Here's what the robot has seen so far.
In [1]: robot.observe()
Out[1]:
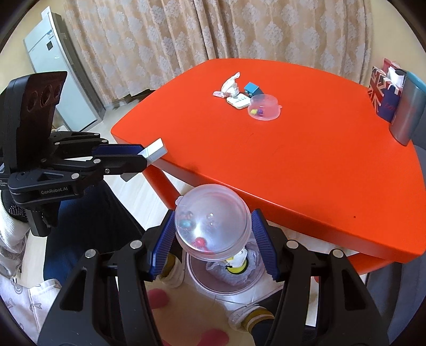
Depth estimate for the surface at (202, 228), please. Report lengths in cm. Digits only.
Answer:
10.5
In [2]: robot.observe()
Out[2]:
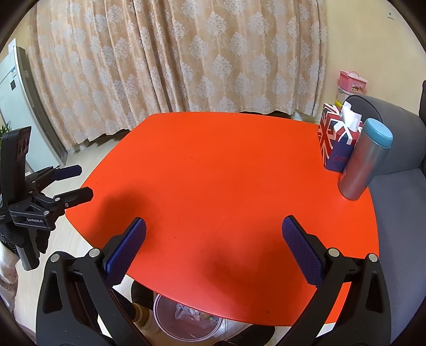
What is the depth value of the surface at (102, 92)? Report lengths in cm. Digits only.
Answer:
106.0
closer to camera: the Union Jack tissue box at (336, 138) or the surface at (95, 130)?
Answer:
Union Jack tissue box at (336, 138)
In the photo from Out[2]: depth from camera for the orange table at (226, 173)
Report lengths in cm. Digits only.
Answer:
34.0
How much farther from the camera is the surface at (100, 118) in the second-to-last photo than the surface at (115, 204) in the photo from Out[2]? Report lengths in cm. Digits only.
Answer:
130.8
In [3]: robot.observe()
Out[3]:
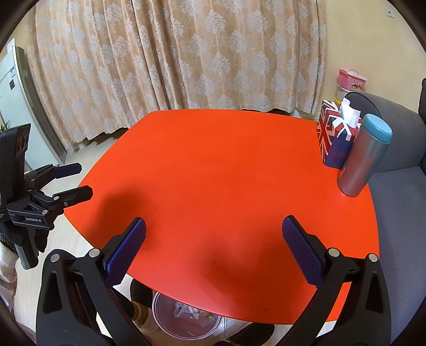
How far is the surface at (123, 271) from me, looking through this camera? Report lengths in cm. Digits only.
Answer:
6.9
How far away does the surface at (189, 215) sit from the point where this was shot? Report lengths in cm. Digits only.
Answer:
27.4
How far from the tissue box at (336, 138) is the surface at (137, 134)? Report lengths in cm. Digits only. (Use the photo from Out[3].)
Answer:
56.5
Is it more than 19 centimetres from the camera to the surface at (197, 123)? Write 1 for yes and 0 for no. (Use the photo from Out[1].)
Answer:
1
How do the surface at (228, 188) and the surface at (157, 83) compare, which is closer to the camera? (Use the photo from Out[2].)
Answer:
surface at (228, 188)
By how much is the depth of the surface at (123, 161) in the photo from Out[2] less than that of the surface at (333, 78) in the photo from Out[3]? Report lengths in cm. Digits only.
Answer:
49.8
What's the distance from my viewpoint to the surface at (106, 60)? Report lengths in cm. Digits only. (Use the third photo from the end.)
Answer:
113.1
